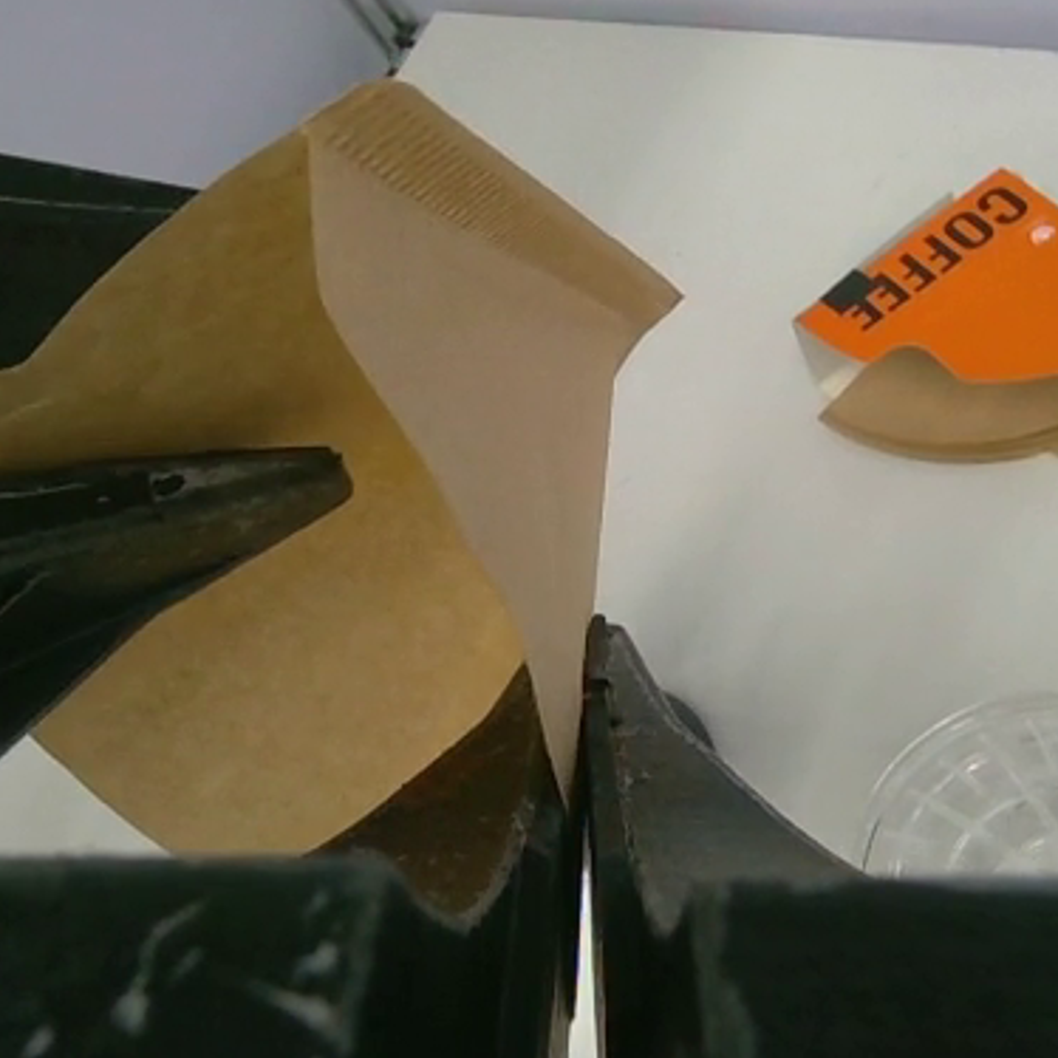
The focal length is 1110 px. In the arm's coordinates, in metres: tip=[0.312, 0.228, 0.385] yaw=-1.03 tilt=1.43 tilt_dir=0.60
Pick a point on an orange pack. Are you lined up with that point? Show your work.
Orange pack: at (1000, 332)
Going straight down, the gripper lands at: (964, 982)
Error right in the picture ~ 0.067 m
Error up in the picture ~ 0.253 m
Picture right, in the arm's axes = (cos(yaw), sin(yaw)) = (cos(-1.03), sin(-1.03)) = (0.515, -0.857)
Picture up, in the arm's axes = (-sin(yaw), cos(yaw)) = (0.857, 0.515)
Move = error right * picture right + error up * picture up = 0.067 * (0.515, -0.857) + 0.253 * (0.857, 0.515) = (0.251, 0.073) m
New position = tip + move = (0.312, 0.228) + (0.251, 0.073) = (0.563, 0.301) m
Distance to move = sqrt(0.251**2 + 0.073**2) = 0.261 m
Lined up (within 0.02 m)? 0.261 >= 0.02, so no
